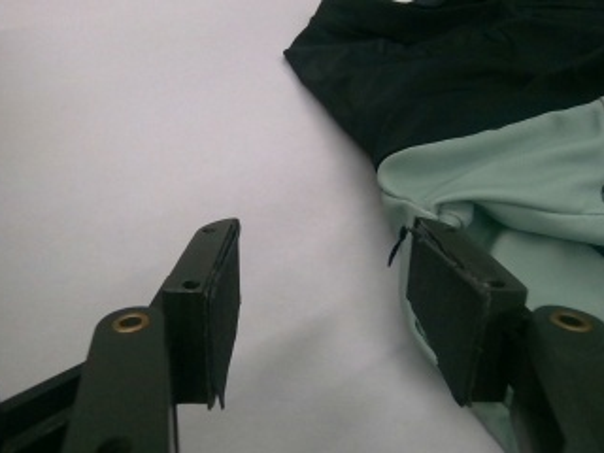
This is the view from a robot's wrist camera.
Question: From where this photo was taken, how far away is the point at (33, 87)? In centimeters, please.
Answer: about 22.4 cm

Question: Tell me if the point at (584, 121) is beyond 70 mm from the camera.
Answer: yes

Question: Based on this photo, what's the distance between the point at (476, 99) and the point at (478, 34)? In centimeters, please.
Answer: about 10.2 cm

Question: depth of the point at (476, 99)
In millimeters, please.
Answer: about 168 mm

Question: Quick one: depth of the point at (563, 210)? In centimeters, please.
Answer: about 12.4 cm

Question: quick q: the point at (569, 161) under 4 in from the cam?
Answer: no

